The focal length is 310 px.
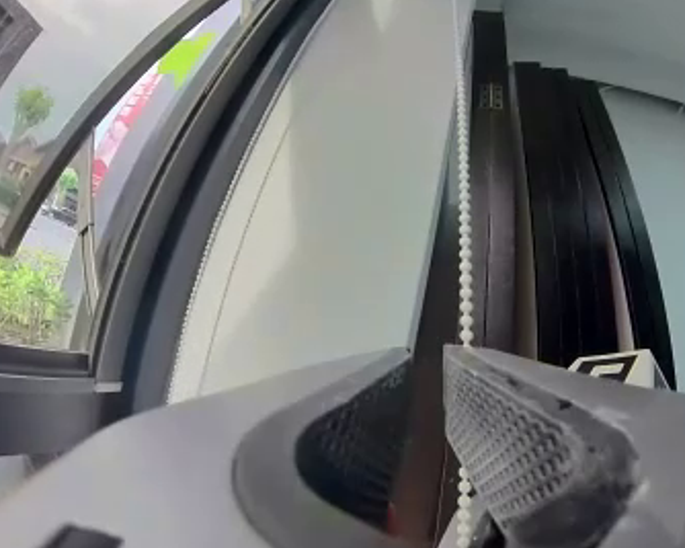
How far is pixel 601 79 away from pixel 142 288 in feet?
7.024

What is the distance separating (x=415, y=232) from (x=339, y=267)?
0.272 ft

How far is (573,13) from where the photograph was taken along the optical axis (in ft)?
2.922

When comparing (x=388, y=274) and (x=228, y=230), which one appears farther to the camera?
(x=228, y=230)

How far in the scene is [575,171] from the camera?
0.403 m

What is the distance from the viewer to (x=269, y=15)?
351 millimetres

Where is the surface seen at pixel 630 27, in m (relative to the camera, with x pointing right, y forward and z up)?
(1.398, 0.781, 1.191)

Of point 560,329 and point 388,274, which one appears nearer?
point 388,274

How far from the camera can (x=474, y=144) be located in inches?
14.08

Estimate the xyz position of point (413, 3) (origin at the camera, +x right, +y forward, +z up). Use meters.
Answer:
(0.092, 0.368, 0.432)

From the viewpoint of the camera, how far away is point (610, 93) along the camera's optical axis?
1.144m

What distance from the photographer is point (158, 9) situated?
1.248 feet

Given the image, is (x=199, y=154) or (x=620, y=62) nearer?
(x=199, y=154)

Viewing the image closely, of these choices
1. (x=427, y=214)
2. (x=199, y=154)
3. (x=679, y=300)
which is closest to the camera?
(x=427, y=214)

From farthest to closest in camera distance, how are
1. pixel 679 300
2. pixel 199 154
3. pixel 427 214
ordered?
pixel 679 300
pixel 199 154
pixel 427 214

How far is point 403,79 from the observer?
1.110 ft

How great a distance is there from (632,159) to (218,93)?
72.31 inches

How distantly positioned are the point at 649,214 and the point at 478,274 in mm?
1503

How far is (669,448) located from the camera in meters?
0.039

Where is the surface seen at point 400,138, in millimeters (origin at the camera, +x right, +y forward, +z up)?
(62, 322, 152)

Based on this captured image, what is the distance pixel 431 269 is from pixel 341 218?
0.112m

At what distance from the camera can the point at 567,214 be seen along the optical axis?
1.309 ft

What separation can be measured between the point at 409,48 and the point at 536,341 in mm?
460
